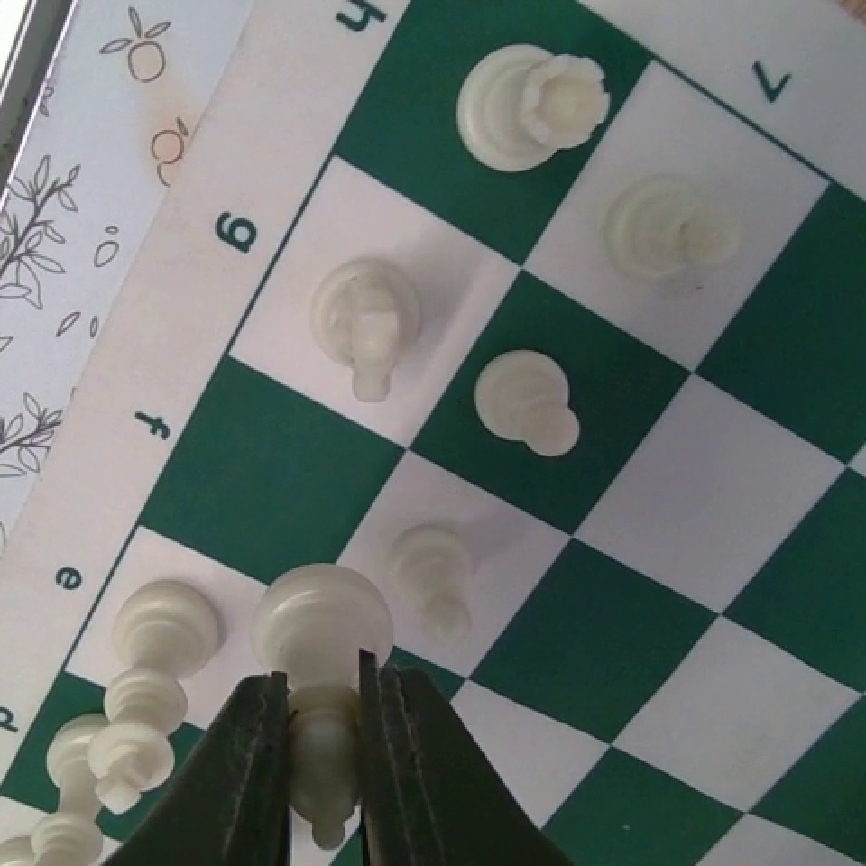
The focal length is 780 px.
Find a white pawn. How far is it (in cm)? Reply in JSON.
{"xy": [524, 386], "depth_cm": 13.1}
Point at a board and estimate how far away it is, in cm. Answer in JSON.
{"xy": [762, 675], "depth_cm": 15.9}
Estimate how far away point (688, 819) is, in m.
0.17
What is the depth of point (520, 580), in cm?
15.0
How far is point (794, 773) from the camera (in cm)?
16.8
